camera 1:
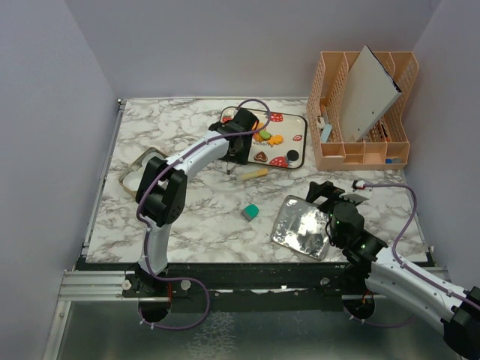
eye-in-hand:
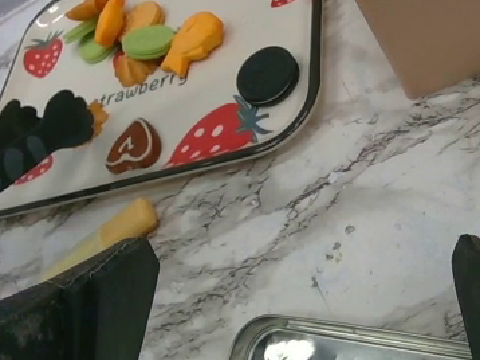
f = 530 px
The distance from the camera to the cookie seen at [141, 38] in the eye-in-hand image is 17.5 inches.
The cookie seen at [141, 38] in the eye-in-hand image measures 1.7 inches across.
